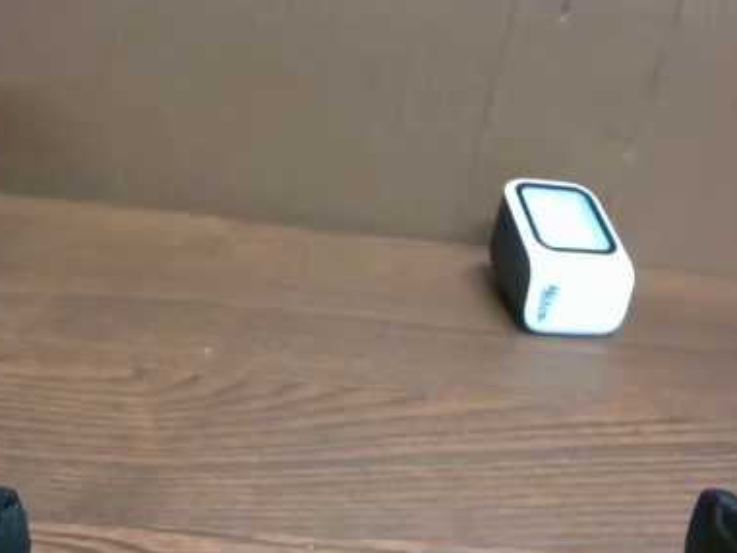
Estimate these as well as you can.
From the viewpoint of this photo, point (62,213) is 57.2 cm away.
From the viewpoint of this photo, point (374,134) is 59.7 cm away.
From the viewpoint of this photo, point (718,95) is 59.6 cm away.
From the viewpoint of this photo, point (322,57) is 56.4 cm away.
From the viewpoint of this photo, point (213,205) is 62.1 cm away.
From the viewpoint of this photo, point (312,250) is 58.0 cm away.
